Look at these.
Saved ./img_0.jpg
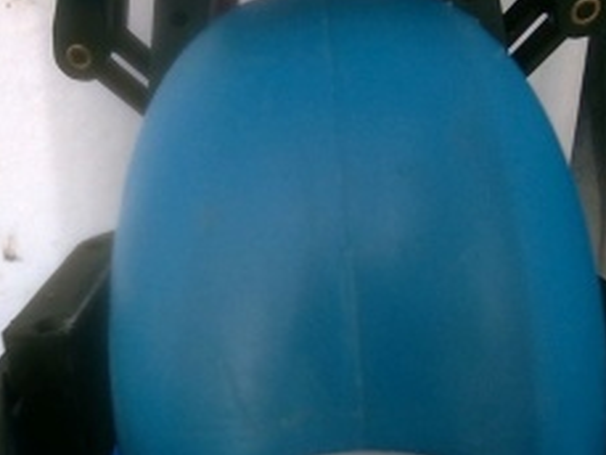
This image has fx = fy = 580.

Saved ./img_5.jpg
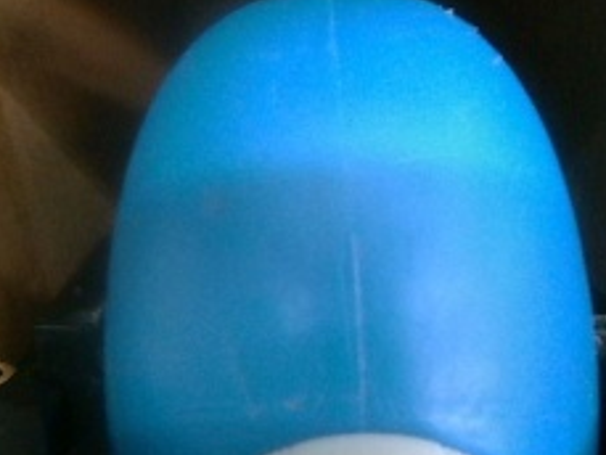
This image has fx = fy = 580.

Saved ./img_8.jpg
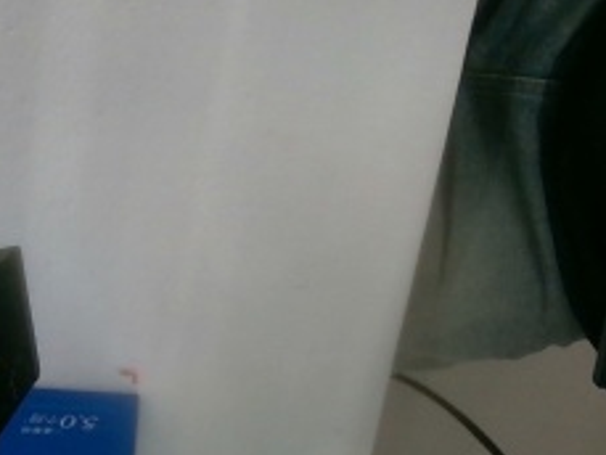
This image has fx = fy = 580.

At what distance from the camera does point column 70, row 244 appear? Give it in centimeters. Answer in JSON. {"result_cm": 26.8}
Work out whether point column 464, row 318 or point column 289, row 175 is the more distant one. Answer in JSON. {"result": "point column 464, row 318"}
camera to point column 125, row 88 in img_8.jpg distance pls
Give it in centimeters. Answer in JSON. {"result_cm": 25.4}
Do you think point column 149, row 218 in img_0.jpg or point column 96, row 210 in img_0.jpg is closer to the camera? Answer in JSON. {"result": "point column 149, row 218 in img_0.jpg"}
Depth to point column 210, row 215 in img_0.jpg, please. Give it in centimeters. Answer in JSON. {"result_cm": 6.4}
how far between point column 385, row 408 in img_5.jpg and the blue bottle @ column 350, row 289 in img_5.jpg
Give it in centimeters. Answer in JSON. {"result_cm": 1.4}
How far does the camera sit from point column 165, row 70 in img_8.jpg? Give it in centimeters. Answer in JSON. {"result_cm": 25.6}
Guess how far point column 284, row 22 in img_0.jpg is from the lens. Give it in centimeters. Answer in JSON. {"result_cm": 7.5}
